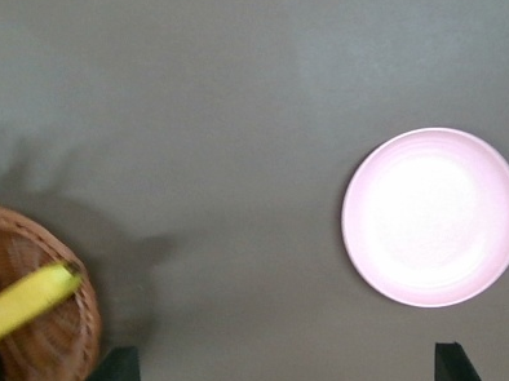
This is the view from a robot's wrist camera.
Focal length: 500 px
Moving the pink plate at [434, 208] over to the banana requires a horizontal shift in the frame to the left.
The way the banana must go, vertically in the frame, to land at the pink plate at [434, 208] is up.
